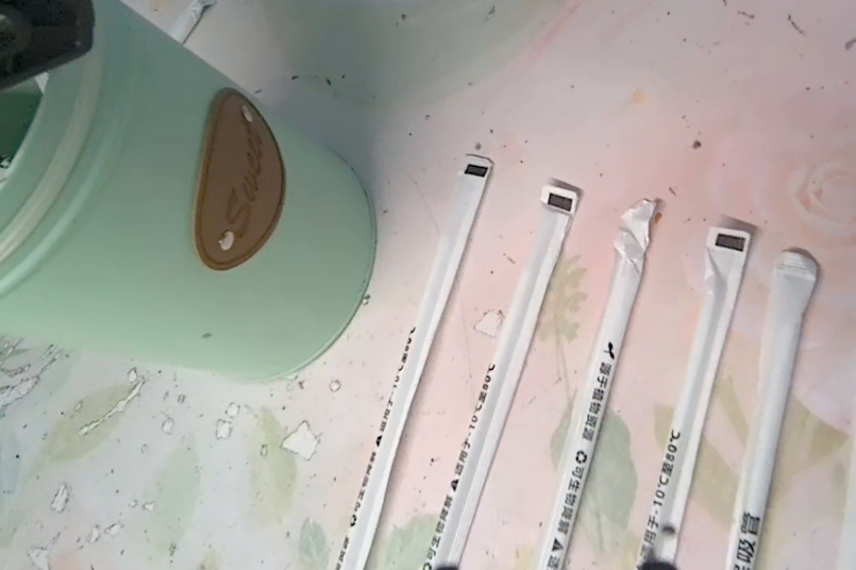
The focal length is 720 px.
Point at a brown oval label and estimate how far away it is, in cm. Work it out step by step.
Location: (241, 182)
Endpoints: (230, 268), (251, 102)
Span in the image = √((251 - 230)² + (268 - 102)²) = 167 px
Physical span ≈ 5.4 cm
Depth = focal length · physical span / span in the image = 720 · 5.4 / 167 = 23.3 cm
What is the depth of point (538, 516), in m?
0.262
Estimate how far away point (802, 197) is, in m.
0.268
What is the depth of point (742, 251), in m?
0.267
